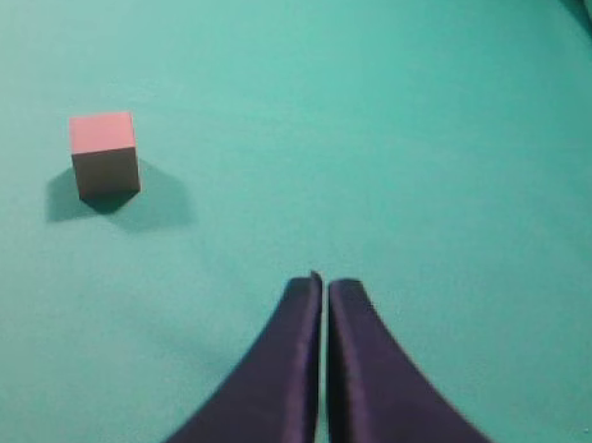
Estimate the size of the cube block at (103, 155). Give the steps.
True size ≈ 4.0 cm
Opposite edges: (99, 115), (108, 192)
Size in pixels = sqrt((108 - 99)^2 + (192 - 115)^2) = 78 px
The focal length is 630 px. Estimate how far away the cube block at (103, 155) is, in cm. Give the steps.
Depth = focal length * true size / size in pixels = 630 * 4.0 / 78 = 32.3 cm
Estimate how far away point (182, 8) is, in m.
0.499
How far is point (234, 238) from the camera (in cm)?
30.9
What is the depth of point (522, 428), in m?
0.243
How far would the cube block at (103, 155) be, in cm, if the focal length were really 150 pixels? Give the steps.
Depth = focal length * true size / size in pixels = 150 * 4.0 / 78 = 7.7 cm
